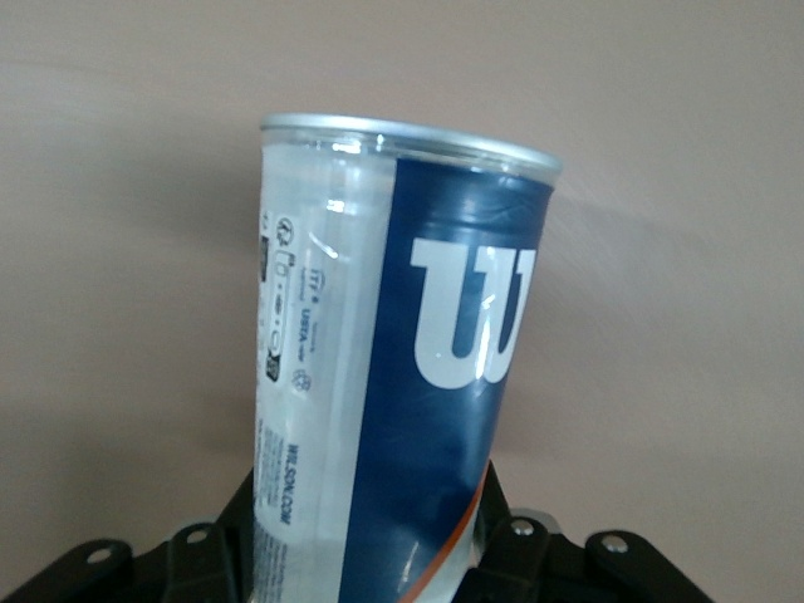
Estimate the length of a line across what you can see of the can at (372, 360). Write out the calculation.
Real size ≈ 6.1 cm
Endpoints: (257, 357), (511, 365)
Size in the image = √((511 - 257)² + (365 - 357)²) = 254 px
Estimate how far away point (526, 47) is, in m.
0.173
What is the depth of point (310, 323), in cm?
10.3
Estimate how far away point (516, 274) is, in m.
0.109
